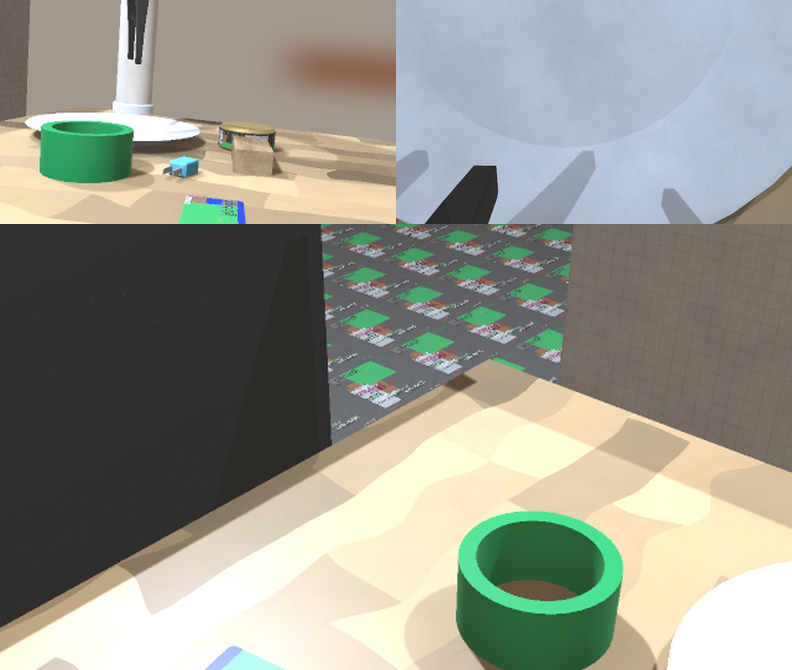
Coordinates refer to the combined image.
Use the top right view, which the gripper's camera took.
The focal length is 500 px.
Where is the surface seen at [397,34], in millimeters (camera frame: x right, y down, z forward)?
(-85, -33, 215)

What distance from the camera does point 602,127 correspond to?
0.783 feet

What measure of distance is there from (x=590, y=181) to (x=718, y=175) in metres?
0.06

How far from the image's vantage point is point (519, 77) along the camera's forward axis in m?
0.23

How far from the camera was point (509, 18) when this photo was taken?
0.21m

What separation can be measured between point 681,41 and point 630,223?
9.1 cm

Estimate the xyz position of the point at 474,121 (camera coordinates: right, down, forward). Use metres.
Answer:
(-0.056, 0.005, 0.234)

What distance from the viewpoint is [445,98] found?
22.9cm

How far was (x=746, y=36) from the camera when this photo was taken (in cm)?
22.2

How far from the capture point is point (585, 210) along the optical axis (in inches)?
9.68

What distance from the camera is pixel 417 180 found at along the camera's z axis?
23.3 centimetres

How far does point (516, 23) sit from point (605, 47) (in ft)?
0.13

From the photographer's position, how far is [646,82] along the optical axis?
23.0 centimetres
